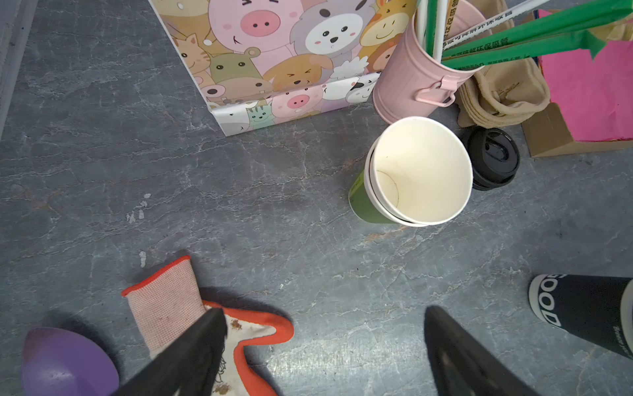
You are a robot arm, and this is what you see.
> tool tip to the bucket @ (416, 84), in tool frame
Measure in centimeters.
11.2 centimetres right, 7.9 centimetres up and 22.0 centimetres forward
